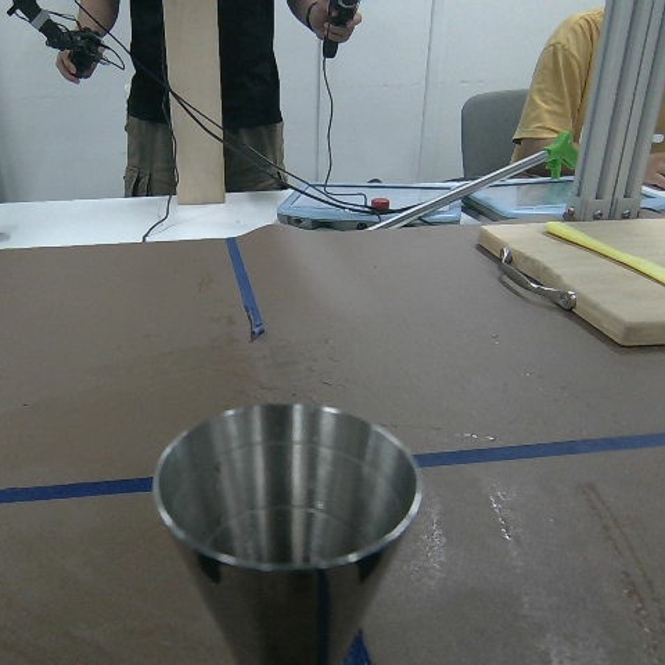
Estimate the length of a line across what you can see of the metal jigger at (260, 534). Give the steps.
Physical size ≈ 4.8 cm
Opposite edges: (175, 534), (399, 534)
Size in the image = 399 − 175 = 224 px
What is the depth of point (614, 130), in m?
0.63
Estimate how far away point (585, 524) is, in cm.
26.8
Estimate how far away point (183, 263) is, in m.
0.59
